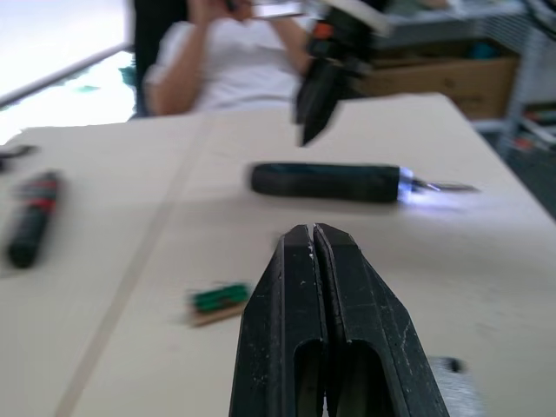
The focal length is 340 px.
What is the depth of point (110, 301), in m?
0.294
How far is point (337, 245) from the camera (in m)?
0.078
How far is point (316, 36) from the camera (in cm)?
30.3
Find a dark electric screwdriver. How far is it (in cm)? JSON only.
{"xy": [41, 193], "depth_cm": 38.3}
